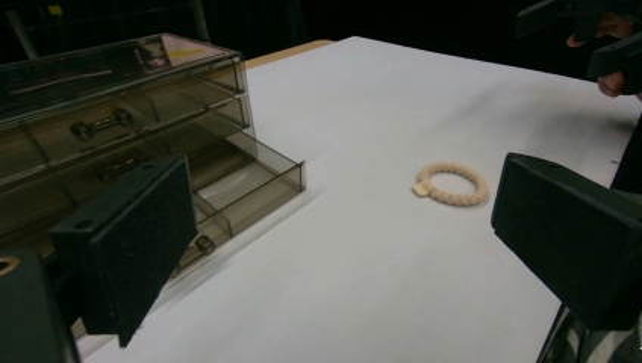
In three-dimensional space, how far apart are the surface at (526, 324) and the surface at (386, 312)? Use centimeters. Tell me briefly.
That's roughly 7.9cm.
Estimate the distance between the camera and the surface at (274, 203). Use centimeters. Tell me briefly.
Close to 26.8cm.
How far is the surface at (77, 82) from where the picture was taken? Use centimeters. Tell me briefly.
I'd say 24.7cm.
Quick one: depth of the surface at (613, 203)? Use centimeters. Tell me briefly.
Estimated at 6.4cm.
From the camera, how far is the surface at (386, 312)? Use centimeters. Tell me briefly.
19.6cm from the camera.
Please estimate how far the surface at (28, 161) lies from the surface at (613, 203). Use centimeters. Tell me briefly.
Estimated: 26.5cm.
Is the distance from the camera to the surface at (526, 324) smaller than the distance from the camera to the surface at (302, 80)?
Yes.
